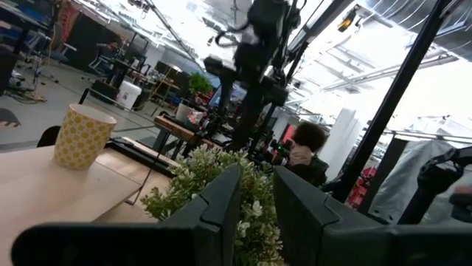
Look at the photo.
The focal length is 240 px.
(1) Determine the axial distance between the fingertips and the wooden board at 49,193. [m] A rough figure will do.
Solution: 0.20 m from the fingertips.
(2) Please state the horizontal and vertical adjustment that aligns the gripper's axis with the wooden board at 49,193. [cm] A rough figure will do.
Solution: It's 29 cm to the left and 15 cm down.
